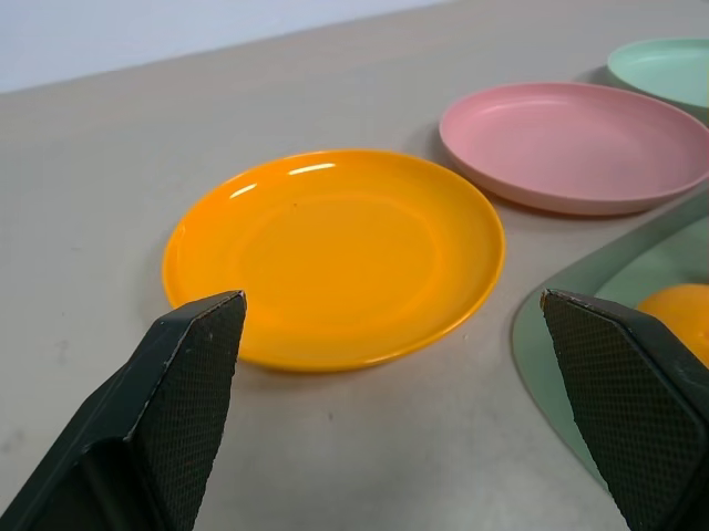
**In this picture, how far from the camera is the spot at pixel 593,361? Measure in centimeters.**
8.2 cm.

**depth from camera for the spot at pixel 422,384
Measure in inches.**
7.8 in.

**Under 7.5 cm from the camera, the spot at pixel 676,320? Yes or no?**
No.

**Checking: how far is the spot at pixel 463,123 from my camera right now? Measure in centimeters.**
36.8 cm.

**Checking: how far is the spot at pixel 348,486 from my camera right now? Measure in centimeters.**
16.6 cm.

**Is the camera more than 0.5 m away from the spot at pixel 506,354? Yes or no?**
No.

